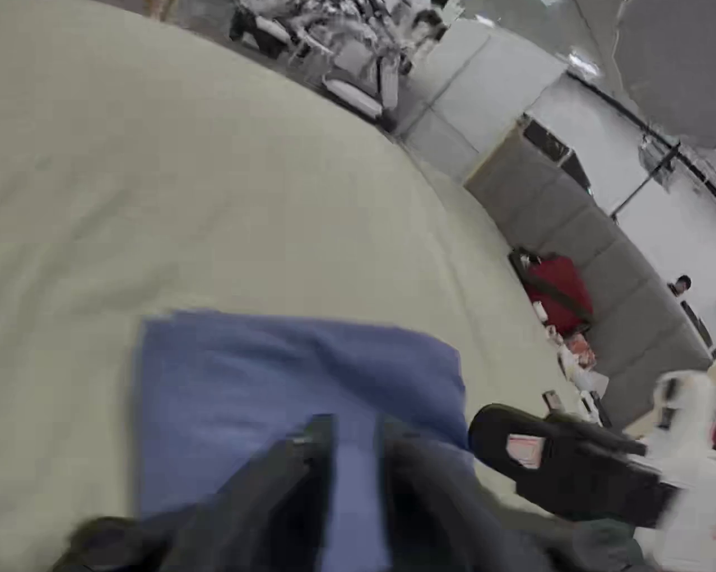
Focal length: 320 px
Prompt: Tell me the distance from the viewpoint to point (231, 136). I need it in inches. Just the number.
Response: 15.5

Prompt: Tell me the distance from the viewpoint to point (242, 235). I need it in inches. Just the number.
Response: 11.3

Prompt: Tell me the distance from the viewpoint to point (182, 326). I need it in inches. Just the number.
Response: 7.5

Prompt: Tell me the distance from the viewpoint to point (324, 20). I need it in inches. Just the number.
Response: 135.0

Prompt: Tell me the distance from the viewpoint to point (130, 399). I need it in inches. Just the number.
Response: 5.6

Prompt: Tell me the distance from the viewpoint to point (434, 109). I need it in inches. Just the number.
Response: 118.9

